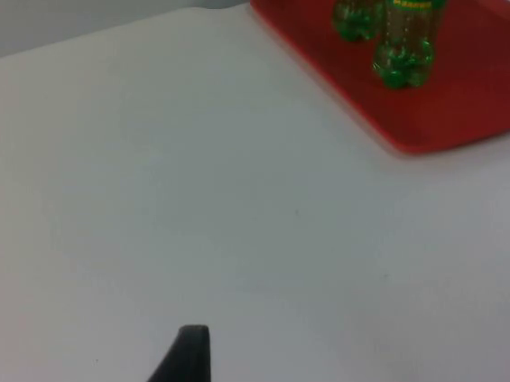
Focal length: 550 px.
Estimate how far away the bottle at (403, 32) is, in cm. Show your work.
Real size ≈ 5.3 cm
Opposite edges: (382, 29), (434, 38)
Size in the image = √((434 − 382)² + (38 − 29)²) = 53 px
Distance = focal length × real size ÷ size in the image = 550 × 5.3 ÷ 53 = 55.0 cm
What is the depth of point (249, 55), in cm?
66.2
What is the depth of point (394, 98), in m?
0.58
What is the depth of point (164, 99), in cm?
62.4
